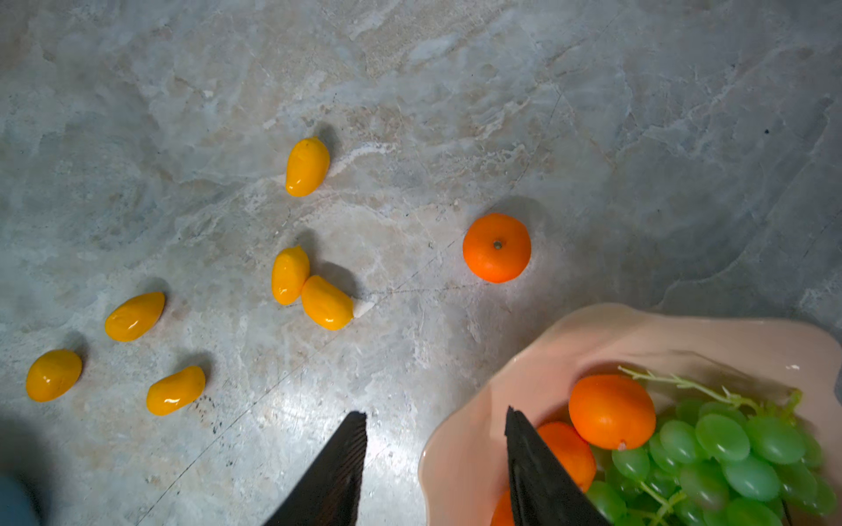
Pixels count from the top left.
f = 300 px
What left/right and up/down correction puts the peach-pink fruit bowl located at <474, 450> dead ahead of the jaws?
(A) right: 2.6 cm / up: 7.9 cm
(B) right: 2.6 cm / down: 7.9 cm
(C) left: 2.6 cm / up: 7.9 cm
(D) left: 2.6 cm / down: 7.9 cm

(B)

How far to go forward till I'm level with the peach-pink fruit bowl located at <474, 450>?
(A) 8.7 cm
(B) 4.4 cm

(B)

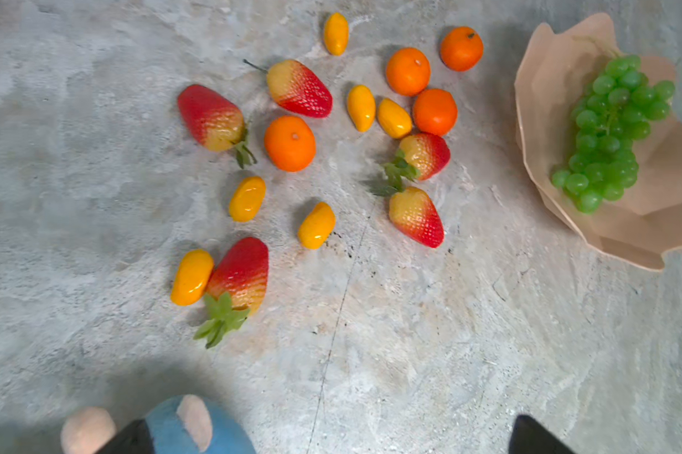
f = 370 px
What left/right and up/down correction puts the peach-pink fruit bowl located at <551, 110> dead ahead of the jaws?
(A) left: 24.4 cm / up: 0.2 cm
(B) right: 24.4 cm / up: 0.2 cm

(B)

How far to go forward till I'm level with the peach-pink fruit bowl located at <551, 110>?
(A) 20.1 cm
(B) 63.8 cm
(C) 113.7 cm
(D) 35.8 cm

(D)

